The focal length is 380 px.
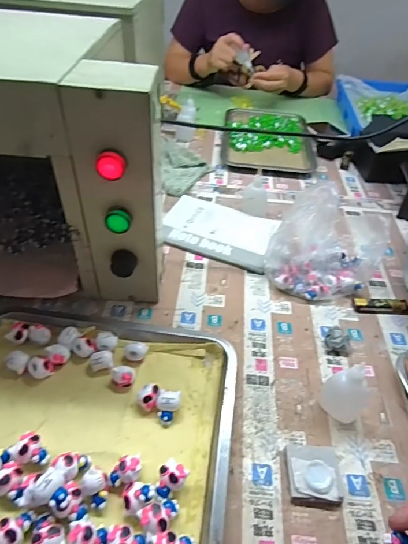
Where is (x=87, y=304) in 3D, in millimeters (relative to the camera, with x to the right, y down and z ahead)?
(-158, 43, 513)

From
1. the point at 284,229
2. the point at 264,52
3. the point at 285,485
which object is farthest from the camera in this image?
the point at 264,52

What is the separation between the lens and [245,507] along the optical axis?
0.34 meters

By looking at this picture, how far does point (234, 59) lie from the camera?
932mm

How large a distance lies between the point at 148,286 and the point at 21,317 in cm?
15.8

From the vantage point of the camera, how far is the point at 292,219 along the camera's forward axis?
0.56 meters

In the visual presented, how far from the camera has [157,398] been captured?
395 mm

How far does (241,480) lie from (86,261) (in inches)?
11.90

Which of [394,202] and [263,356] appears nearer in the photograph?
[263,356]

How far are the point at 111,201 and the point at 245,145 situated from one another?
0.52 metres

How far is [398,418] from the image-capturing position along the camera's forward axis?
1.374 ft

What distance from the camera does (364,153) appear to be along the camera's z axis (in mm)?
772

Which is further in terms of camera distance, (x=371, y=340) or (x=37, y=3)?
(x=37, y=3)

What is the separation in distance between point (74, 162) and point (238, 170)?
0.47 meters

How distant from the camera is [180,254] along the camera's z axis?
59.2cm

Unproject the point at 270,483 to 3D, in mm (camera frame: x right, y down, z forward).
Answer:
(65, 204, 360)

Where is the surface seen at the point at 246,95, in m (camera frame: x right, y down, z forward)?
(0.122, -0.504, 1.068)

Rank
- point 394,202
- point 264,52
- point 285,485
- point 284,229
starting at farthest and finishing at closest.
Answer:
point 264,52, point 394,202, point 284,229, point 285,485

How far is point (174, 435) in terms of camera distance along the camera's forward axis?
0.39 metres

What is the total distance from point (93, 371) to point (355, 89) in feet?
3.37

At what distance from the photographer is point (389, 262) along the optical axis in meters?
0.61

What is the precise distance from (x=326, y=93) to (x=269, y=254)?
76.0 cm

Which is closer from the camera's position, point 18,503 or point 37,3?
point 18,503
